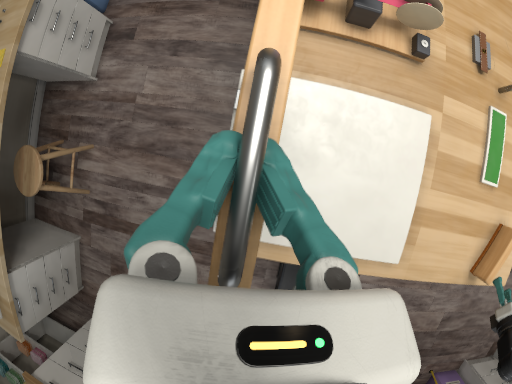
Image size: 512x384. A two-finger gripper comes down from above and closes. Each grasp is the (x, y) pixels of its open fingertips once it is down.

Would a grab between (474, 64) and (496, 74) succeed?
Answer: No

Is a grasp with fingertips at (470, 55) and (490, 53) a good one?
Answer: Yes

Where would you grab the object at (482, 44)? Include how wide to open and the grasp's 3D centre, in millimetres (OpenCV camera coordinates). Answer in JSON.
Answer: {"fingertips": [[468, 46], [491, 56]], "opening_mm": 87, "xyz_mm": [582, -365, 444]}

